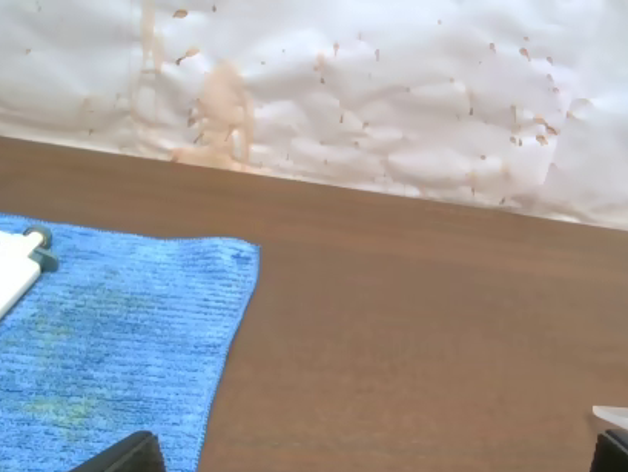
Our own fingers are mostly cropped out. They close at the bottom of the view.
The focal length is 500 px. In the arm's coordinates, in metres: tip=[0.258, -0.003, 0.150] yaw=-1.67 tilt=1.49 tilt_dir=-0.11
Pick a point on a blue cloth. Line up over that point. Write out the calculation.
Blue cloth: pixel (94, 368)
Spot straight below the gripper: below the picture
Error right in the picture: about -0.152 m
Error up in the picture: about 0.155 m
Picture right, in the arm's axes = (cos(yaw), sin(yaw)) = (cos(-1.67), sin(-1.67)) = (-0.099, -0.995)
Picture up, in the arm's axes = (-sin(yaw), cos(yaw)) = (0.995, -0.099)
Move = error right * picture right + error up * picture up = -0.152 * (-0.099, -0.995) + 0.155 * (0.995, -0.099) = (0.169, 0.136) m
New position = tip + move = (0.258, -0.003) + (0.169, 0.136) = (0.427, 0.133) m
Distance to move = sqrt(0.169^2 + 0.136^2) = 0.217 m
Lined up already (within 0.02 m)? 0.217 >= 0.02, so no
